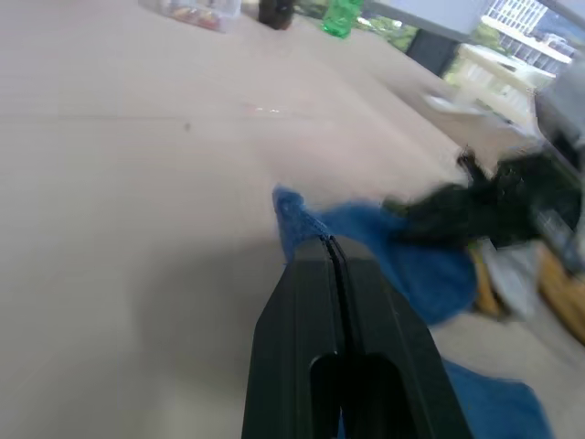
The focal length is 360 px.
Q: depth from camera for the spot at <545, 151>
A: 19 cm
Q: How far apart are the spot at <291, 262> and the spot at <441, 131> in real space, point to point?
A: 46 cm
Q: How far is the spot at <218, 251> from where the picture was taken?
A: 19 cm
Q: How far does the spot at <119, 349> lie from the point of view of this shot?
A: 13 cm
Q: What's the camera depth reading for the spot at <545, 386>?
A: 21 cm
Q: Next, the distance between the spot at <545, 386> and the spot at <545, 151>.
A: 14 cm
